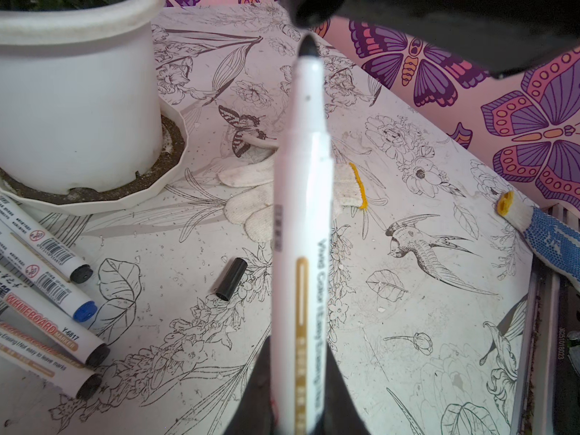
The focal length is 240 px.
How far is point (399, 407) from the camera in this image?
0.207 metres

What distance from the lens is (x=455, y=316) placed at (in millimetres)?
268

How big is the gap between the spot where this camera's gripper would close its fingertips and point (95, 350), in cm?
14.9

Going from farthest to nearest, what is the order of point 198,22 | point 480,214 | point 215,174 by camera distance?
point 198,22, point 480,214, point 215,174

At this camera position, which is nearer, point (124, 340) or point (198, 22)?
point (124, 340)

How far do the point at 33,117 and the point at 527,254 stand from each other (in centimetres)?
56.2

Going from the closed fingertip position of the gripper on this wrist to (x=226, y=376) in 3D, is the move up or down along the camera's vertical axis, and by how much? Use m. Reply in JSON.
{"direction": "down", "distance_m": 0.062}

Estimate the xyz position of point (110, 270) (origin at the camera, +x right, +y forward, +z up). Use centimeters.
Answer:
(-14.4, 20.0, -3.9)

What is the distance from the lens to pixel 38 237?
0.185 m

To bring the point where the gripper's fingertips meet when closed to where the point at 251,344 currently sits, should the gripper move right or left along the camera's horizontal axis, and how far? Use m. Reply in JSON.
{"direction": "left", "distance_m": 0.033}

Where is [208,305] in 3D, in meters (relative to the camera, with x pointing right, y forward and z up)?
(-0.068, 0.207, -0.068)

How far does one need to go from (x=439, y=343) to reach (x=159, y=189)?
1.028 feet

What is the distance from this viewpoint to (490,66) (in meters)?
0.072

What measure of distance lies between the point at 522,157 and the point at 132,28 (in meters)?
0.626

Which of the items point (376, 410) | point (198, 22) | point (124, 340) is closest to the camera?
point (124, 340)

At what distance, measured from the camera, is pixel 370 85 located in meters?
0.499

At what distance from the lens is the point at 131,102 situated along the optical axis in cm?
18.6

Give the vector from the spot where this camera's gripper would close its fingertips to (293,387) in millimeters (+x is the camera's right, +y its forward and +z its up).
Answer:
(0, -39, 13)

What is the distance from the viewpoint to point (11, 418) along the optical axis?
0.485 ft

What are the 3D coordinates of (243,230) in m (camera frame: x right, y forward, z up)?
(-0.048, 0.250, -0.012)

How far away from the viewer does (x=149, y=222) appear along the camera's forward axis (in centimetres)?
22.9

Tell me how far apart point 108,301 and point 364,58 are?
2.089 ft

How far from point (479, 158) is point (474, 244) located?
270 mm

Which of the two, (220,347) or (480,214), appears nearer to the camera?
(220,347)

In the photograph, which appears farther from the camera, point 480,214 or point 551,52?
point 480,214

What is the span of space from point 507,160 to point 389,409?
1.687 feet

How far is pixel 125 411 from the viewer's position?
162 mm
